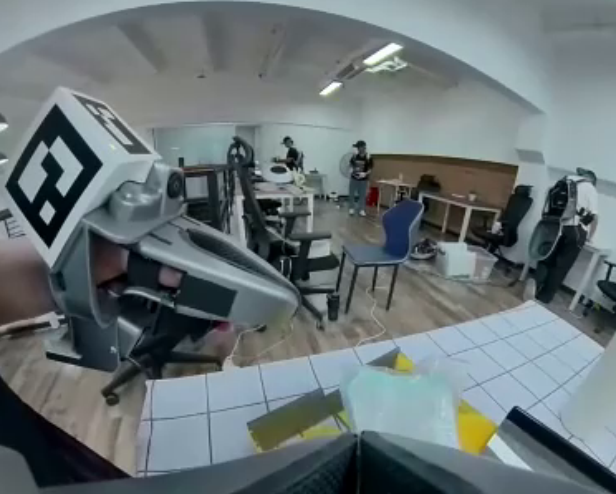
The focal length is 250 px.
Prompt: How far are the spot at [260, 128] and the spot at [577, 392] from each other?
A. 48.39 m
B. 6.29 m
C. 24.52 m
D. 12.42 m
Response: B. 6.29 m

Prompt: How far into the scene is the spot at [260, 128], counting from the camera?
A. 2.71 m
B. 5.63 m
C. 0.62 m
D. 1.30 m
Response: B. 5.63 m

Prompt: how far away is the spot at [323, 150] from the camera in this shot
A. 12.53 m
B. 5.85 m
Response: B. 5.85 m

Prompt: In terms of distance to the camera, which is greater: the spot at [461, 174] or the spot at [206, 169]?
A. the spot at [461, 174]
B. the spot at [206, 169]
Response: A. the spot at [461, 174]

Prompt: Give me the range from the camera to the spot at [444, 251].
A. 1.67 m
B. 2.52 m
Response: B. 2.52 m

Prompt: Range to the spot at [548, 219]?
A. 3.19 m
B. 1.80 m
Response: B. 1.80 m

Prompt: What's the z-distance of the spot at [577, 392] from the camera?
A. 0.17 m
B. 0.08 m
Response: A. 0.17 m

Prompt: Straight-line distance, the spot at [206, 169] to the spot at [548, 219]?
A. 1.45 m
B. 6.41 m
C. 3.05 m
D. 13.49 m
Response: C. 3.05 m

